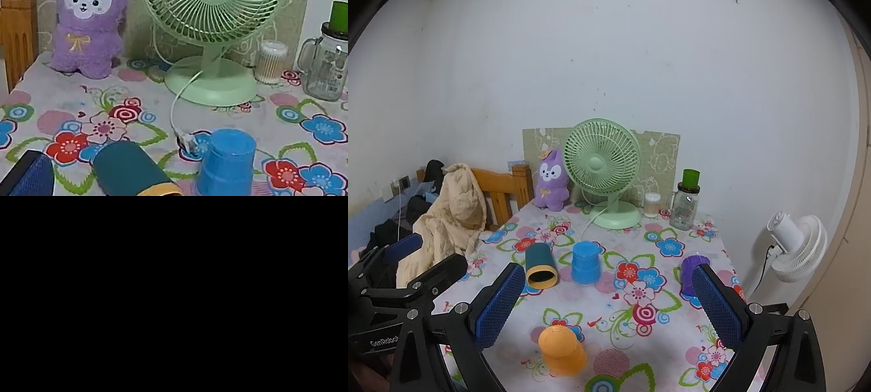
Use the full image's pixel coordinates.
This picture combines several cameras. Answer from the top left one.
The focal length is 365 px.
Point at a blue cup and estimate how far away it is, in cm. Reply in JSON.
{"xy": [226, 169], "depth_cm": 38.2}
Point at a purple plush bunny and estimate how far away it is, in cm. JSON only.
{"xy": [88, 17], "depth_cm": 62.9}
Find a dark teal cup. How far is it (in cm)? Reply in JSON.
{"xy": [136, 186], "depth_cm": 34.6}
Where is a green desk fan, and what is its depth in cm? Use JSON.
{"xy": [214, 3], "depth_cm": 51.5}
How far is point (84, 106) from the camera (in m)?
0.565
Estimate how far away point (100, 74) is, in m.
0.660
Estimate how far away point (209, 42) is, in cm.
57.8
